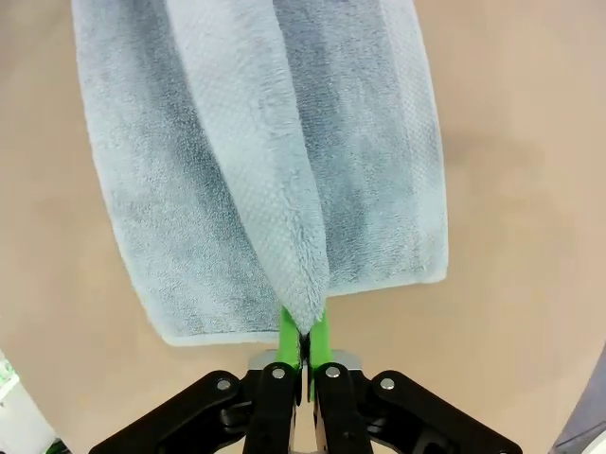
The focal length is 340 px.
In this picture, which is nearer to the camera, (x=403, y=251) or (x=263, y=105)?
(x=263, y=105)

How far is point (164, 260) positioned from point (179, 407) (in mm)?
109

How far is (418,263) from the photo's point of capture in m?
0.188

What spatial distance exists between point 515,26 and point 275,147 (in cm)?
15.6

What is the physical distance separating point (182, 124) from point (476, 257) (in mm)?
181

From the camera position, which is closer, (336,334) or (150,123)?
(150,123)

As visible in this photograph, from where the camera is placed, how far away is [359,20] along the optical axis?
0.468 ft

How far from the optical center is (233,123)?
0.126 m

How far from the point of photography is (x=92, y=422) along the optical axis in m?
0.255

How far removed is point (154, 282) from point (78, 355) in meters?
0.126

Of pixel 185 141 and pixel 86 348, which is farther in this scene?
pixel 86 348

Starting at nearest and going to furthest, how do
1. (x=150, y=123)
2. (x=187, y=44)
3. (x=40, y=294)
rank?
(x=187, y=44), (x=150, y=123), (x=40, y=294)

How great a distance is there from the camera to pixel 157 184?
6.43 inches

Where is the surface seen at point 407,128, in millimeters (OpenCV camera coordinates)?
(52, -53, 162)

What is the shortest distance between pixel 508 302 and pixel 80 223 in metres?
0.286

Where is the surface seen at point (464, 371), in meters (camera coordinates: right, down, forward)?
(0.120, 0.103, 0.223)

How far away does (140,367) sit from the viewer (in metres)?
0.223

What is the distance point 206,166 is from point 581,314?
0.976 feet

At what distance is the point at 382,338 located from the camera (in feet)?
0.689

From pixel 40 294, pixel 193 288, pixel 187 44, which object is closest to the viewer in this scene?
pixel 187 44

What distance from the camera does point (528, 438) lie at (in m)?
0.270

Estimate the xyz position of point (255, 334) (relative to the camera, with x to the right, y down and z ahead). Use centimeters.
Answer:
(-2.9, 5.9, 19.2)

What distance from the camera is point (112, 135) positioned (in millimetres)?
155
